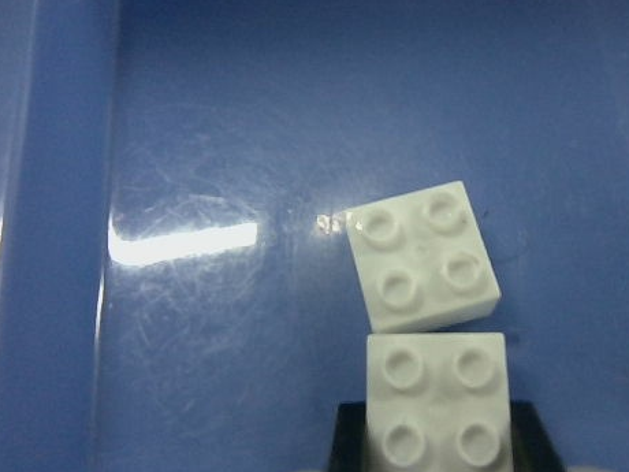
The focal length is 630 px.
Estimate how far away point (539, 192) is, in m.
0.184
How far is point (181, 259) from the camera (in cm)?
17.8
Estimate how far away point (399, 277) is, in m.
0.155
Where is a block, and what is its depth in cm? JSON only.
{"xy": [438, 398], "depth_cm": 14.6}
